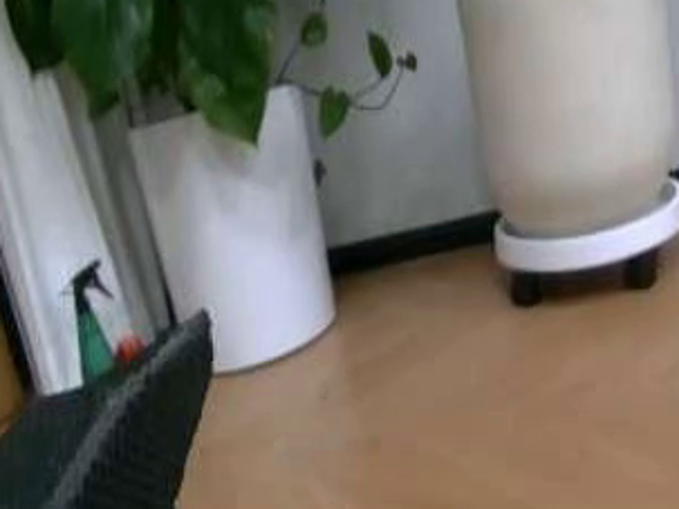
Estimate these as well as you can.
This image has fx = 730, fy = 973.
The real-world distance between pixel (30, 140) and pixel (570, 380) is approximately 4.0 feet.
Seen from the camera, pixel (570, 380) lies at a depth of 3.7 feet.
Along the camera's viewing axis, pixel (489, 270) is 5.7 feet out.
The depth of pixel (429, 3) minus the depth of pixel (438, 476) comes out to 2.9 feet.
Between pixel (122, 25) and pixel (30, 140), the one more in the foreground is pixel (122, 25).
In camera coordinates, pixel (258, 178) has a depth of 5.1 feet.
